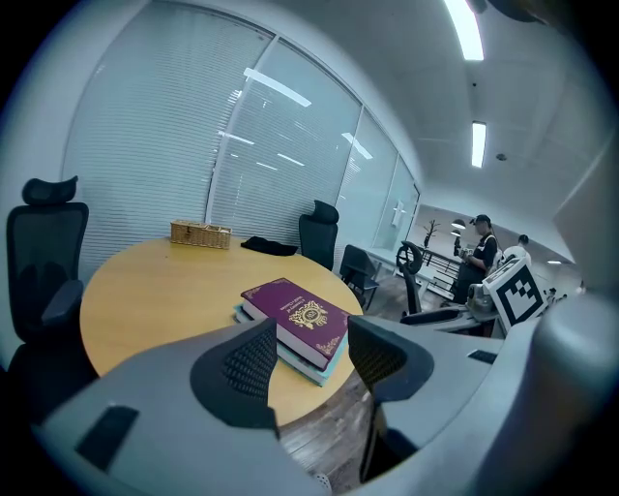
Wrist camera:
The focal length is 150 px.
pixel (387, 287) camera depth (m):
2.79
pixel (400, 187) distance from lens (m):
2.27
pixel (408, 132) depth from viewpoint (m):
1.91
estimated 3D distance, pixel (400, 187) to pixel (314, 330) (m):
2.87
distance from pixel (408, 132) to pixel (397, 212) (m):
1.51
